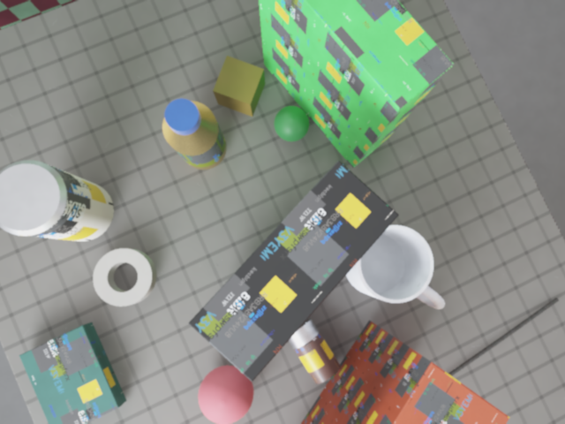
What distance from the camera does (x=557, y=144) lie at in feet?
4.90

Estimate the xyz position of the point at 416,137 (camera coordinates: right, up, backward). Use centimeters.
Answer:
(16.1, 9.0, -54.1)

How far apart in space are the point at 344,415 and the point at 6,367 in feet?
4.49

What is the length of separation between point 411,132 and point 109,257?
37.2 cm

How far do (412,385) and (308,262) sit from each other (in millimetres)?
109

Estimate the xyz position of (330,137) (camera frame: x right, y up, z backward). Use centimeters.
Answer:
(5.6, 8.6, -52.6)

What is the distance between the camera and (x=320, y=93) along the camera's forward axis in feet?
1.47

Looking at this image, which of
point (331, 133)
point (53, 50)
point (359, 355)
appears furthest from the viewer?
point (53, 50)

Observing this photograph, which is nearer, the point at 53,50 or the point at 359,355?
the point at 359,355

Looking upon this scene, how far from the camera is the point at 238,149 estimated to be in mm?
538

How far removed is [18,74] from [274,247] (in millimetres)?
415

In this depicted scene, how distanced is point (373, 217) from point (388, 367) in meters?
0.13

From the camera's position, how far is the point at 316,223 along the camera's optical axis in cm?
31.9

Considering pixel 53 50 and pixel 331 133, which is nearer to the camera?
pixel 331 133

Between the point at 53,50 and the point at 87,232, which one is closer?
the point at 87,232

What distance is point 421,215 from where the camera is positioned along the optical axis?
53.1 cm

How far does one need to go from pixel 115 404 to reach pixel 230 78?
36.2 cm

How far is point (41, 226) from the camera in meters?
0.41

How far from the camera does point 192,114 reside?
1.374 ft

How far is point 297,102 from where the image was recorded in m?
0.55

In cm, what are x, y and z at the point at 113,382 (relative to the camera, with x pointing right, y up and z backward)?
(-17.8, -18.0, -49.8)

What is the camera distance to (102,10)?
555 mm

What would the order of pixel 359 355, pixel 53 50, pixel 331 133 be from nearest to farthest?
1. pixel 359 355
2. pixel 331 133
3. pixel 53 50
